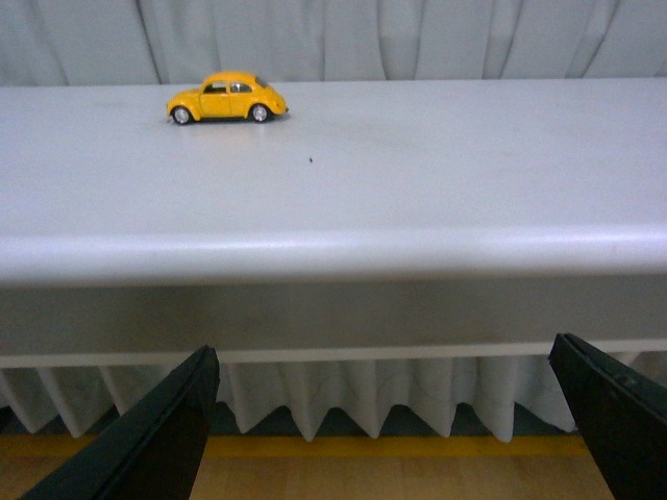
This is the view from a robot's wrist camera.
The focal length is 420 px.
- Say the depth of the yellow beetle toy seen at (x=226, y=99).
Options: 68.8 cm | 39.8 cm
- 39.8 cm
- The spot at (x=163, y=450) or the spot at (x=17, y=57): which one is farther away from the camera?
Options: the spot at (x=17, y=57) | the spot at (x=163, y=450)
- the spot at (x=17, y=57)
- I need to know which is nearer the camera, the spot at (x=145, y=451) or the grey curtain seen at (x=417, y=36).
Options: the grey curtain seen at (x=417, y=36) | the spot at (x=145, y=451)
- the spot at (x=145, y=451)
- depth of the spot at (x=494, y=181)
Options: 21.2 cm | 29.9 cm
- 29.9 cm
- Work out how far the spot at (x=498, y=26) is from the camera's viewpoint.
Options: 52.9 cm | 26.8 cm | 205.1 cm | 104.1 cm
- 52.9 cm
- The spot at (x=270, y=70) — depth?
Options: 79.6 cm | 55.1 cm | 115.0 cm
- 55.1 cm
